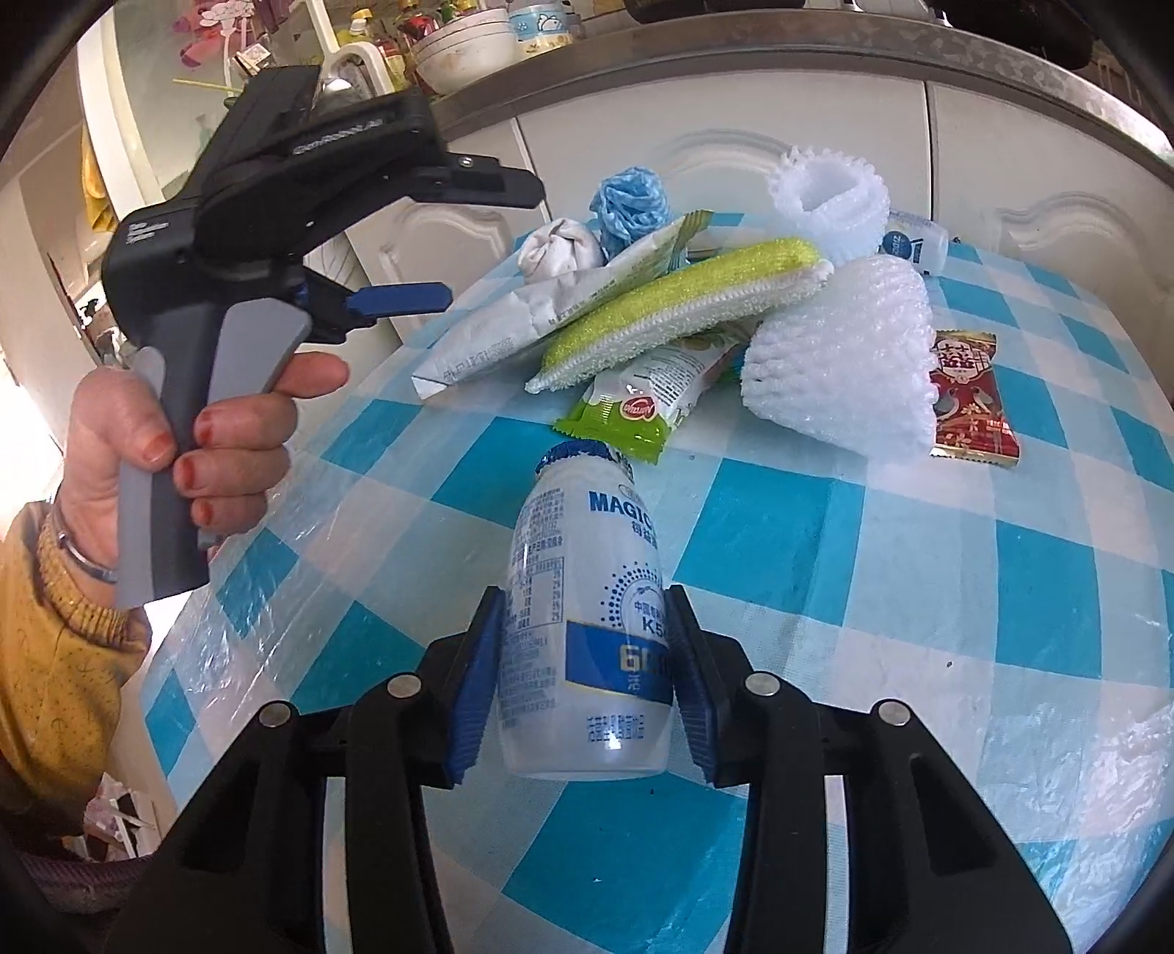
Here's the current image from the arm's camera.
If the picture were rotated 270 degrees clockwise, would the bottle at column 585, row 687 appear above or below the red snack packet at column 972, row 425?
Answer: below
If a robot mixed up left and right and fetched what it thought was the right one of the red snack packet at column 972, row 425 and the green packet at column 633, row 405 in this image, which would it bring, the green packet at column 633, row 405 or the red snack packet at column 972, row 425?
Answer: the green packet
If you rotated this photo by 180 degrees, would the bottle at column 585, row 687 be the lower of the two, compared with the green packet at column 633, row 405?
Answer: no
